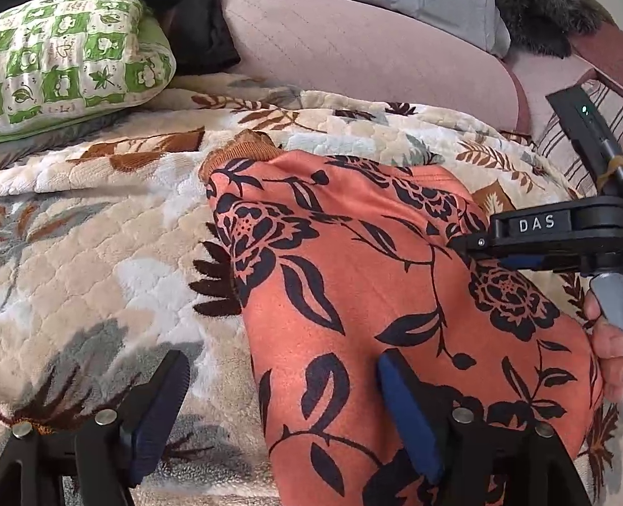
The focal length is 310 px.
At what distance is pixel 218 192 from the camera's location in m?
0.180

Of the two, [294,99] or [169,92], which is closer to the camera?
[169,92]

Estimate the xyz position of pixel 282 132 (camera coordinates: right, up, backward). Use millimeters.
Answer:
(-28, 125, -305)

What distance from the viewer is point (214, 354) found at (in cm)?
15.2

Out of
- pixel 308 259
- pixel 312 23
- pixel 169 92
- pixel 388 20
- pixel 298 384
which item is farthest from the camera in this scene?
pixel 388 20

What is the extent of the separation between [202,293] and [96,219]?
0.113 m

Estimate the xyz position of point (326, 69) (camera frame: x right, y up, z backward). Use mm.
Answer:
(29, 281, -415)

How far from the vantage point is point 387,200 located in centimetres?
20.2

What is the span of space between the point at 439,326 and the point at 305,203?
0.321 ft

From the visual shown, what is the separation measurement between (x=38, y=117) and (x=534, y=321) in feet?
1.538

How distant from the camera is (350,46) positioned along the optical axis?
40.8 cm

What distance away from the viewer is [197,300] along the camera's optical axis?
173 mm

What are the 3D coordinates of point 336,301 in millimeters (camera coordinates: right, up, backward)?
(10, -19, -119)

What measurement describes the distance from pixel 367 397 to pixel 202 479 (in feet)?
0.274

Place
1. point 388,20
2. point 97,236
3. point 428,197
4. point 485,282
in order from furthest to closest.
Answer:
point 388,20, point 428,197, point 97,236, point 485,282

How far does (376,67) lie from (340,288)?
0.454m

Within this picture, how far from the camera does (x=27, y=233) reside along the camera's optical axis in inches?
6.64

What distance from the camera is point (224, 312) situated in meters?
0.172

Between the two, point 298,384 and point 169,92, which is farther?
point 169,92

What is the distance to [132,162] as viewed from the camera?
0.214m

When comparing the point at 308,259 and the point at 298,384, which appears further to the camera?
the point at 308,259

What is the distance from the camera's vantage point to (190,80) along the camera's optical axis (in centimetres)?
35.7

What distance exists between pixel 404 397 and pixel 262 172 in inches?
5.79
